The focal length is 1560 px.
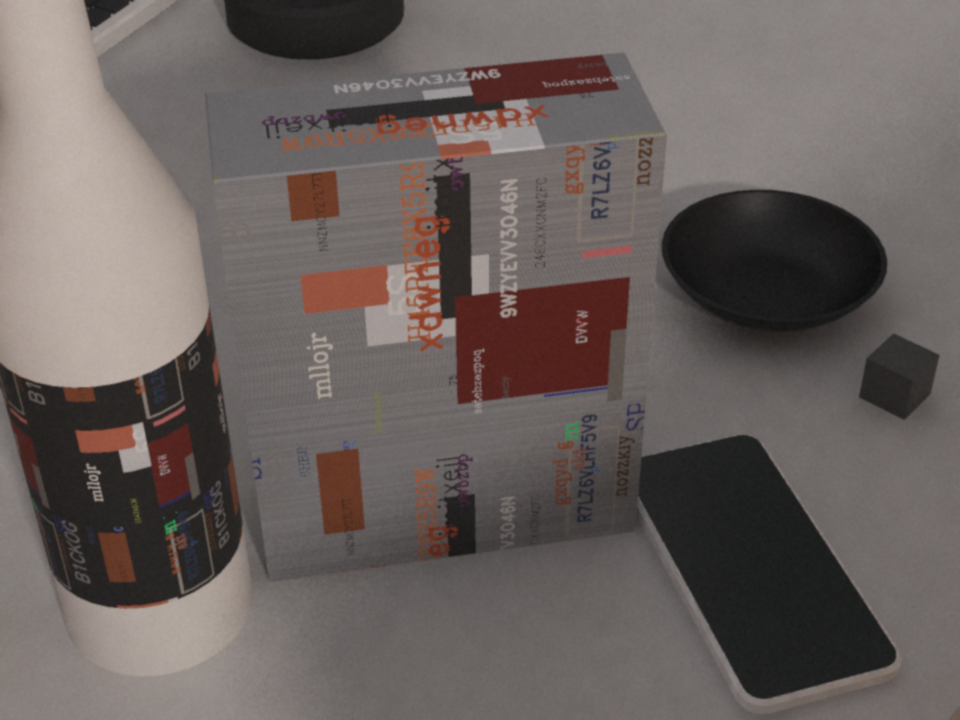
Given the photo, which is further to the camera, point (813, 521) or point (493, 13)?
point (493, 13)

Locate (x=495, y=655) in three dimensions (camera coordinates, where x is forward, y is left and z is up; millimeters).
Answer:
(618, -6, -117)

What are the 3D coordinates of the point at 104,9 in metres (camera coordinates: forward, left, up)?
(1.002, 0.241, 0.225)

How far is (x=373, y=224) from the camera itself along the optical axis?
542 millimetres

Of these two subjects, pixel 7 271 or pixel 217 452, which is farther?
pixel 217 452

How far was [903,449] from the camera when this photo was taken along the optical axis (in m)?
0.706

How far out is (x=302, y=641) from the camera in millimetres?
624

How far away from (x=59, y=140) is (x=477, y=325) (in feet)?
0.565

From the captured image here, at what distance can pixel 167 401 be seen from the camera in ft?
1.747

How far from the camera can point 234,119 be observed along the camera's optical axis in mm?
550

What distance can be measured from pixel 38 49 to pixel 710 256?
42.9 centimetres

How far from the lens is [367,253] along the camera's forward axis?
55.0cm

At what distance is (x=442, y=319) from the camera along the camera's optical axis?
0.575m

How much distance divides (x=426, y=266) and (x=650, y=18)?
0.515 m

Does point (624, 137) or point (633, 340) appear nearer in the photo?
point (624, 137)

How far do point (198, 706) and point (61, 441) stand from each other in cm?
13.0

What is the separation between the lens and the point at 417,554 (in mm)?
653
